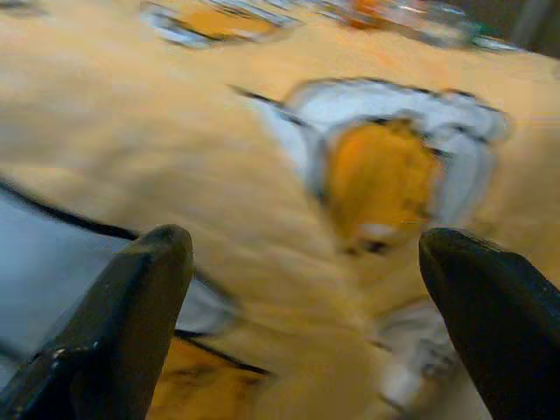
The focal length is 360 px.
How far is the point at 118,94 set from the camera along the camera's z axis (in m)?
0.18

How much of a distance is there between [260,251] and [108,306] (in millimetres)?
152

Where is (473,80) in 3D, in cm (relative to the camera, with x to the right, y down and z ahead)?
(20.8, -13.5, 38.1)

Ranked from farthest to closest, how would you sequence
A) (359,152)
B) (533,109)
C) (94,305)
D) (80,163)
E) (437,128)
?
(533,109)
(437,128)
(359,152)
(80,163)
(94,305)

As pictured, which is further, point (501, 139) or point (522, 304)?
point (501, 139)

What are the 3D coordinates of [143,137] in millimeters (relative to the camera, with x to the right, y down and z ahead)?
(-70, -35, 183)

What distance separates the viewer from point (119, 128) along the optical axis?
0.592 feet

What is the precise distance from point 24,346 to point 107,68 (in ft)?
0.50

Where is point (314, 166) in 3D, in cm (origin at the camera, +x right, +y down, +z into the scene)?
(2.5, -2.9, 26.0)

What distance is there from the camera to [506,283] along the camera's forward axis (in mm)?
69

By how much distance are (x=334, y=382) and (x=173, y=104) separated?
237 mm

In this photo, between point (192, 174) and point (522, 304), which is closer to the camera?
point (522, 304)

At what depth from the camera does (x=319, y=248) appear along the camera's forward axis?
8.72 inches

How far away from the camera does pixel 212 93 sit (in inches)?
7.85

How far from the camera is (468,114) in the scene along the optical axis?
34.4 centimetres

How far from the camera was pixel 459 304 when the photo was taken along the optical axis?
0.08 meters

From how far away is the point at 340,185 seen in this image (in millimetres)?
268

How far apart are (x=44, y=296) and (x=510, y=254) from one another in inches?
8.22

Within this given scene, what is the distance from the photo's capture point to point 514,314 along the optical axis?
0.215ft

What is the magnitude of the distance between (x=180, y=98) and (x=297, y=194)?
3.30 inches

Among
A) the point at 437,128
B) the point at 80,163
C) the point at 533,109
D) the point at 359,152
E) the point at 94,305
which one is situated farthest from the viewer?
the point at 533,109

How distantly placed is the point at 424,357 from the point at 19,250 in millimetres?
409

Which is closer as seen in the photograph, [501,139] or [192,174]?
[192,174]
